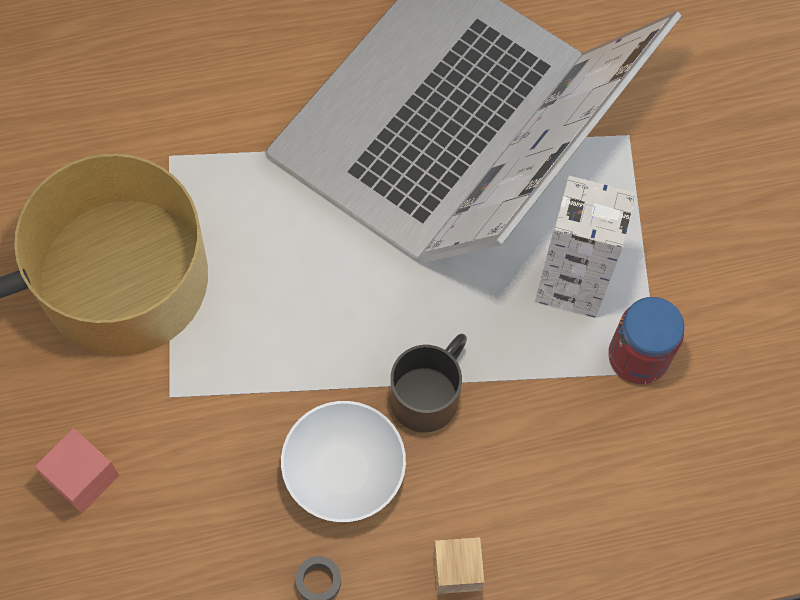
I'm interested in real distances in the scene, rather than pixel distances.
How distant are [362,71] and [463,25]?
5.51 inches

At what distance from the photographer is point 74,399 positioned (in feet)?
5.478

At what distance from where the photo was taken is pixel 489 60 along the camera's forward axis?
1.817 meters

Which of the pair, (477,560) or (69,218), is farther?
(69,218)

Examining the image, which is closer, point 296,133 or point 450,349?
point 450,349

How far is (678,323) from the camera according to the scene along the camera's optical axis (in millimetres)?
1598

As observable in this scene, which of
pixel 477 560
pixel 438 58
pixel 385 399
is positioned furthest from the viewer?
pixel 438 58

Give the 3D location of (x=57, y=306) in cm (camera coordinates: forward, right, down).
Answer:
(170.3, -39.1, 0.7)

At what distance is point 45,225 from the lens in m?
1.692

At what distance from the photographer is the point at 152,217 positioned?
5.725ft

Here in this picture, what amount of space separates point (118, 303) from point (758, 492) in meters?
0.749

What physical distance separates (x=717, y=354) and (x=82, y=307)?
28.60 inches

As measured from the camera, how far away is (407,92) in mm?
1801

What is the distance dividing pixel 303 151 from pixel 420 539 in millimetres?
482

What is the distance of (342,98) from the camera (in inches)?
70.73

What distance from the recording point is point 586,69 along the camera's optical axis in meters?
1.749

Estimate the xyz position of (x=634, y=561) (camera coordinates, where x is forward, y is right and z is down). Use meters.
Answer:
(1.612, 0.254, 0.283)
